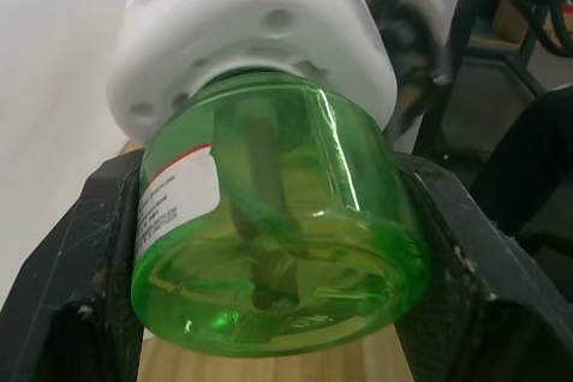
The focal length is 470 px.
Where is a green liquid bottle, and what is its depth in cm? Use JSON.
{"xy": [281, 243], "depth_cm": 6.0}
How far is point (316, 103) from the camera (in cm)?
7.2
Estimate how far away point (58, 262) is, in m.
0.062
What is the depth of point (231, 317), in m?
0.071
